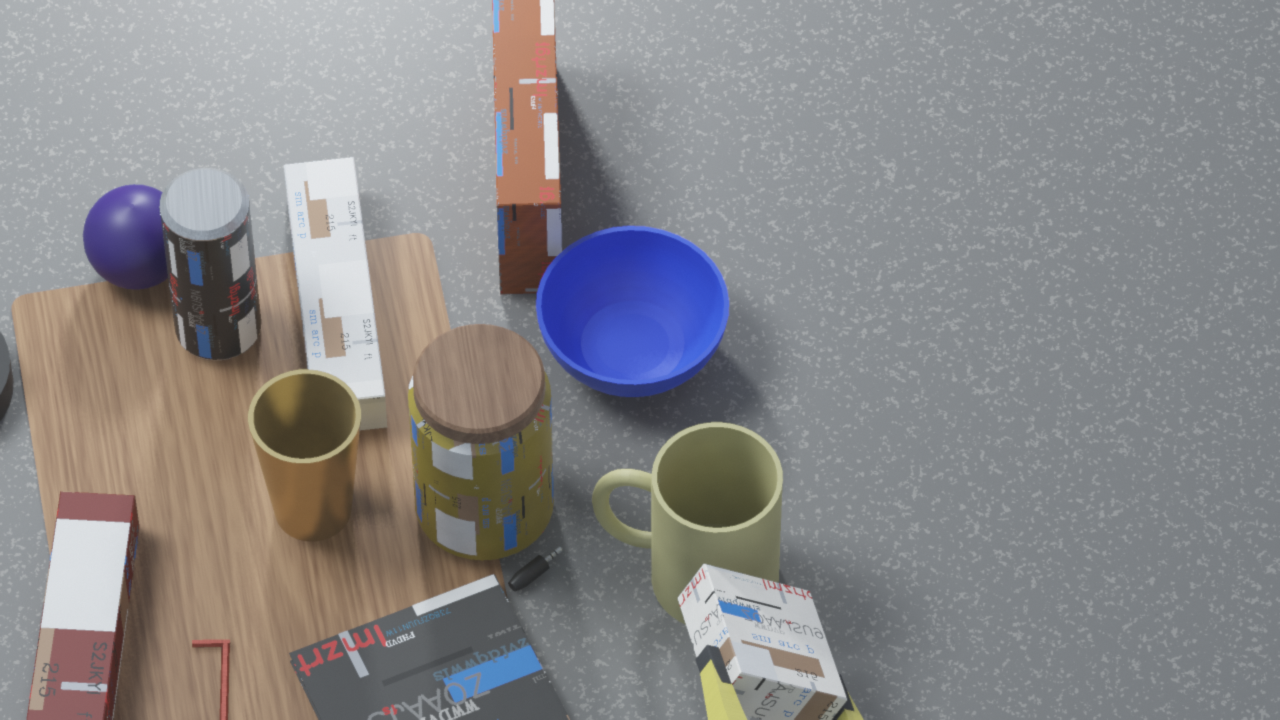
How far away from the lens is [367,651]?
319.1 centimetres

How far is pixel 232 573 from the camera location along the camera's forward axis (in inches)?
127.30

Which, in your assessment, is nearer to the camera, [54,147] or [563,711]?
[563,711]

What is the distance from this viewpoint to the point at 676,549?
10.345ft

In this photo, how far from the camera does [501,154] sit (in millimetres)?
3292

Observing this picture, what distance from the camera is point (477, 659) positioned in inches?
125.53

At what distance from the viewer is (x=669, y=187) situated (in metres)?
3.40

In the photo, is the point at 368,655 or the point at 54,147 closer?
the point at 368,655

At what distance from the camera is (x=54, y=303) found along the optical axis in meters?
3.34

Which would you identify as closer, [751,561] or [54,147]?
[751,561]

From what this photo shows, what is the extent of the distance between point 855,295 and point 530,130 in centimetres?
22.7

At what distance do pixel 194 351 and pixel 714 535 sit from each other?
380 mm

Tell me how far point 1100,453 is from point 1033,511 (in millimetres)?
59

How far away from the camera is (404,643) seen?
3.19 m

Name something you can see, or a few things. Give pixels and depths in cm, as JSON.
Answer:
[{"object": "box", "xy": [526, 142], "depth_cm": 329.7}, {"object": "can", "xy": [211, 263], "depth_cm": 323.0}]

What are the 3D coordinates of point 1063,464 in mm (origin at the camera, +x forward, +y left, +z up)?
(3279, -255, -63)

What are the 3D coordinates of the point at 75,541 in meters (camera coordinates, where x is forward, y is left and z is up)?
(3.203, 0.332, -0.107)

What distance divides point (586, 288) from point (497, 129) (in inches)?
4.48
